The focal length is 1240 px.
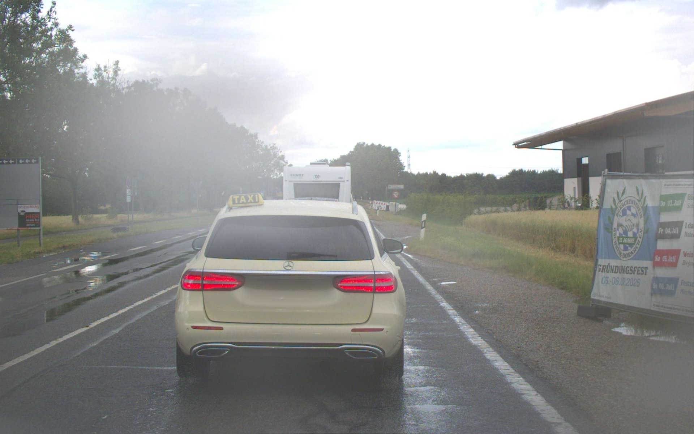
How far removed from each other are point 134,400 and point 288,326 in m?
1.24

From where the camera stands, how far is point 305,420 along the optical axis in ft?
28.3

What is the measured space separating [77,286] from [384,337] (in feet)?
45.4

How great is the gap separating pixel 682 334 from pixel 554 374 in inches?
213

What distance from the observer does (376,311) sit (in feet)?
29.5

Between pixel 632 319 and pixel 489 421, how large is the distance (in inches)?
362

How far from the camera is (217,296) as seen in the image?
8.99 meters

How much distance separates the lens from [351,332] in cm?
902

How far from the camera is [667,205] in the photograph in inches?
618

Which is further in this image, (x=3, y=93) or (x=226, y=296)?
(x=3, y=93)

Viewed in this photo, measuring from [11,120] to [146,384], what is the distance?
45077 millimetres

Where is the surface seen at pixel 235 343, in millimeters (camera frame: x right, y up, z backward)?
(-783, -937, -8916)

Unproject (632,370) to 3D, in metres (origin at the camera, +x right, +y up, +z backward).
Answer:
(2.67, -1.46, -11.50)

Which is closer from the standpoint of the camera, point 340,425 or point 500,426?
point 500,426

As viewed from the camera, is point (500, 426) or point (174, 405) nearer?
point (500, 426)

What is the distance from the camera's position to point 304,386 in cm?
899

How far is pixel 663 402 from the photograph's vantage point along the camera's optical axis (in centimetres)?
978

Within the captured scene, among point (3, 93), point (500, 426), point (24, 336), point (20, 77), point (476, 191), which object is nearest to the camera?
point (500, 426)

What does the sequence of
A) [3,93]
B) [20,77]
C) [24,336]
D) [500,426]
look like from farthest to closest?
[20,77] → [3,93] → [24,336] → [500,426]

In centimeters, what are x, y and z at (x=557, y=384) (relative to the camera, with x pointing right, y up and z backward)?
(178, -143, -1035)

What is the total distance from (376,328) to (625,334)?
7217mm

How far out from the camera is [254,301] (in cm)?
898

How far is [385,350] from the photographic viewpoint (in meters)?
8.93
